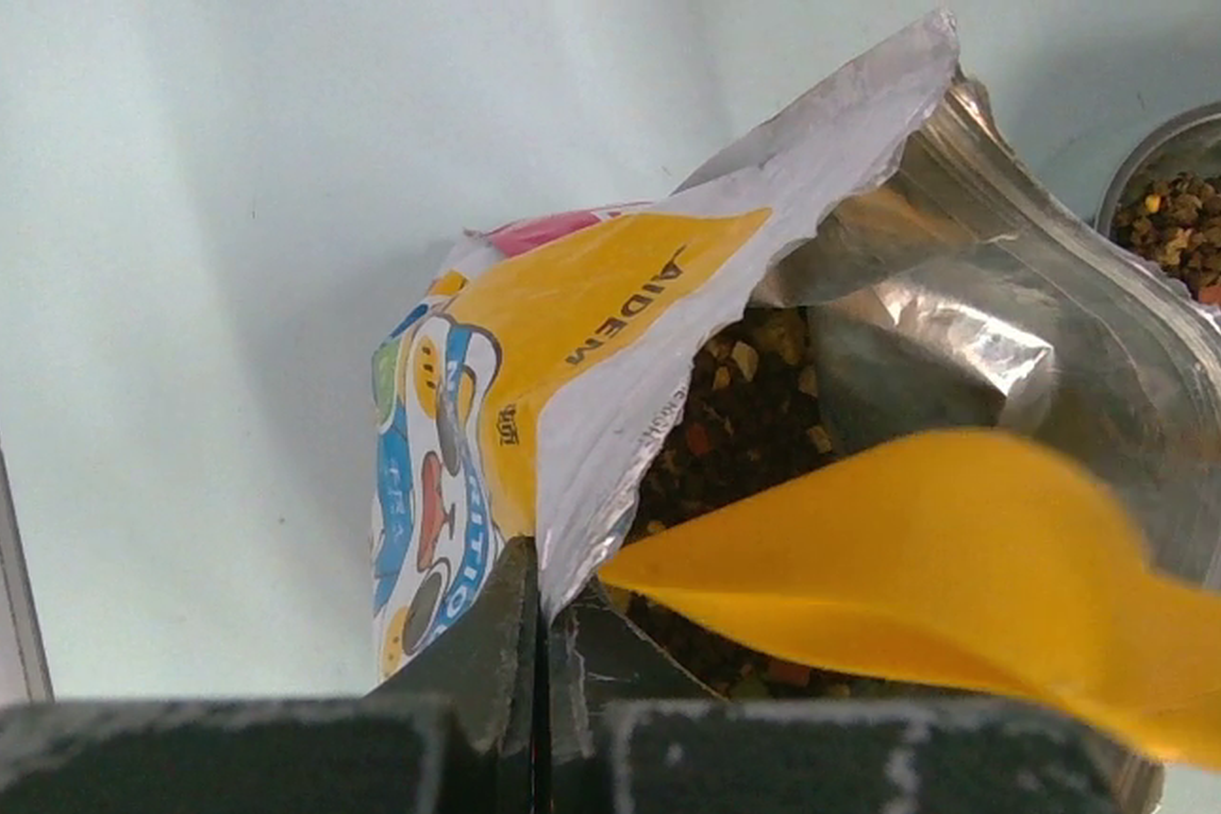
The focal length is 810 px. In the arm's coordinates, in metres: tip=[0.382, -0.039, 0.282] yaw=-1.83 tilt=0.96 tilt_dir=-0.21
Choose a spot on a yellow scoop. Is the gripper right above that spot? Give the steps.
Yellow scoop: at (938, 565)
Spot straight below the gripper: (588, 529)
Offset right in the picture ~ 0.061 m
Offset up in the picture ~ 0.000 m
Picture right, in the arm's axes = (cos(yaw), sin(yaw)) = (cos(-1.83), sin(-1.83)) = (-0.256, -0.967)
Picture up, in the arm's axes = (-sin(yaw), cos(yaw)) = (0.967, -0.256)
Move = offset right * picture right + offset up * picture up = 0.061 * (-0.256, -0.967) + 0.000 * (0.967, -0.256) = (-0.016, -0.059) m
Goal = tip + move = (0.382, -0.039) + (-0.016, -0.059) = (0.366, -0.098) m
Distance to move = sqrt((-0.016)**2 + (-0.059)**2) = 0.061 m
Lined up (within 0.02 m)? 0.061 >= 0.02, so no
